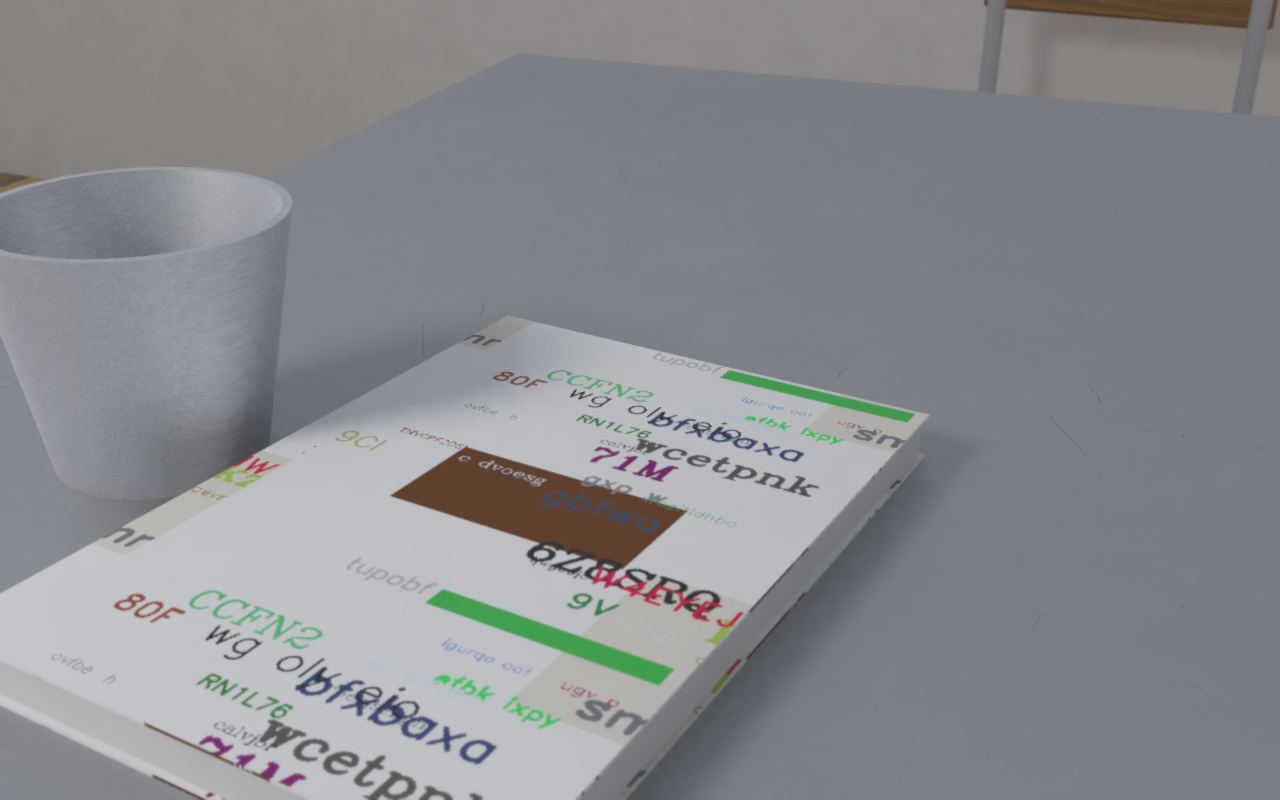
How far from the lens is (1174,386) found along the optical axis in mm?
507

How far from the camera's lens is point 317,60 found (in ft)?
10.234

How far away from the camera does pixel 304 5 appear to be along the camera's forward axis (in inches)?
121.21

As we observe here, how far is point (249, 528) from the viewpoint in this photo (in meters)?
0.378

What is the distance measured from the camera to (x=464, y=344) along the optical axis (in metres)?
0.493

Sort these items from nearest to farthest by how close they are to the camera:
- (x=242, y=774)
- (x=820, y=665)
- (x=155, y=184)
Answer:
(x=242, y=774)
(x=820, y=665)
(x=155, y=184)

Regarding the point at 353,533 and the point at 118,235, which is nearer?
the point at 353,533

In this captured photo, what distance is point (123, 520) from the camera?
0.410 metres

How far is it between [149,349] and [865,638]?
0.207 meters

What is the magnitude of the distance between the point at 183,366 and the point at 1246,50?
2.054 m

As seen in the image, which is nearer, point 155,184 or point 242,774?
point 242,774

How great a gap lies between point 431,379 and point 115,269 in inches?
4.58

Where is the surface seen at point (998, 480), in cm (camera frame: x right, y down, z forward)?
(11.0, 2.5, 44.0)

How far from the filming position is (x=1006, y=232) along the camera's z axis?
0.662 metres

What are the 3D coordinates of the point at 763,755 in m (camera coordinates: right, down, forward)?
(0.027, 0.079, 0.320)

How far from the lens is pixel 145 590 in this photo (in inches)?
13.77

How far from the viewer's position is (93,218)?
452mm

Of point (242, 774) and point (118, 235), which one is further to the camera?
point (118, 235)

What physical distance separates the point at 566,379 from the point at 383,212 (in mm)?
243

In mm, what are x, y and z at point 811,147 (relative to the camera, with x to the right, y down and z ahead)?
(95, -140, 794)

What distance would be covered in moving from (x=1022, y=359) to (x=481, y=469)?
8.73 inches

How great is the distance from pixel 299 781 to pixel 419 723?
29mm

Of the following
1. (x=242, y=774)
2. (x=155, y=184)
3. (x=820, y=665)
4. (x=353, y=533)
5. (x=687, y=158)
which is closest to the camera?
(x=242, y=774)
